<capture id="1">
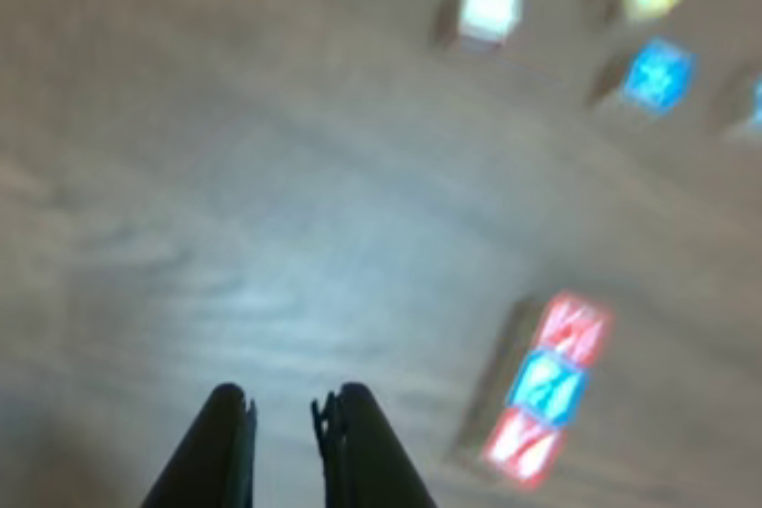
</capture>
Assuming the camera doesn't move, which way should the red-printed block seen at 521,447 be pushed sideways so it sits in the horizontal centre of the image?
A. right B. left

B.

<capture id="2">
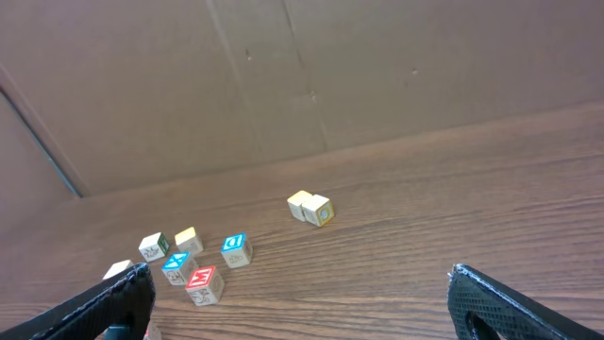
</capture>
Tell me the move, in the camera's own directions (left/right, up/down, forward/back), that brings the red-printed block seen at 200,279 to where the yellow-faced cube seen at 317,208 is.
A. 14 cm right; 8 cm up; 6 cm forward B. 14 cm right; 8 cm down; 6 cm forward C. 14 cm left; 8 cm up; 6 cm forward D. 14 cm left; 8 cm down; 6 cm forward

A.

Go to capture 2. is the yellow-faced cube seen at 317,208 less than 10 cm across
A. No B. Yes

B.

